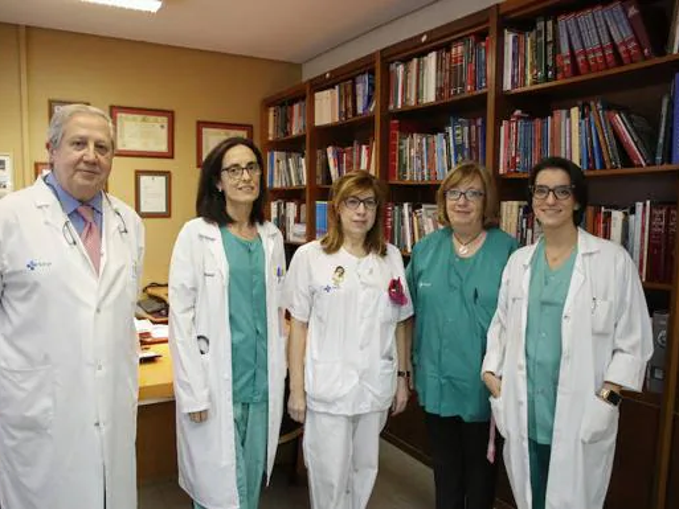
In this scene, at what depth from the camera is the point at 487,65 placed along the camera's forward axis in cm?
262

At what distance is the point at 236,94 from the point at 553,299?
353 cm

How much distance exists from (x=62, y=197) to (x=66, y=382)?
0.51m

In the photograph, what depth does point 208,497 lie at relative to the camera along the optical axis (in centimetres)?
184

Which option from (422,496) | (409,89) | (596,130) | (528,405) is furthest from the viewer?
(409,89)

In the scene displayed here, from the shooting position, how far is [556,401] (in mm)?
1704

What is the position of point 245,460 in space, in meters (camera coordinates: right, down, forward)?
(-0.33, 0.72, 1.91)

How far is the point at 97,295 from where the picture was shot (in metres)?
1.49

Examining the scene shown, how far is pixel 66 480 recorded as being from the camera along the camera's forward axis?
1472mm

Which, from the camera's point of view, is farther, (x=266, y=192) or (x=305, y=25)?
(x=305, y=25)

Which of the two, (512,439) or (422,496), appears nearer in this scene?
(512,439)

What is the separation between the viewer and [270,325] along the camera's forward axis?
6.26 ft

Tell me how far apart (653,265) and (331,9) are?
7.97 feet

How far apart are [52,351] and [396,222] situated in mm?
2165

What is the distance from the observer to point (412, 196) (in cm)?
349

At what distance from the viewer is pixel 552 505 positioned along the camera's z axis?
5.60 ft

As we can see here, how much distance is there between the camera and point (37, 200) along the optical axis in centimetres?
149

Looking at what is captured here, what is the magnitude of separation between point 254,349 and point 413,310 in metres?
0.61

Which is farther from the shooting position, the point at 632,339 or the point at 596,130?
the point at 596,130

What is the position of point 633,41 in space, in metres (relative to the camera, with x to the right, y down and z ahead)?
(1.12, -0.81, 2.12)

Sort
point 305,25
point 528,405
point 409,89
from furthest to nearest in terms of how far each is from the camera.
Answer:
point 305,25 → point 409,89 → point 528,405

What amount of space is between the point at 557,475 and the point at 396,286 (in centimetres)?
77

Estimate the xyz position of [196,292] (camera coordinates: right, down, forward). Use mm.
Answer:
(-478, 128, 1825)
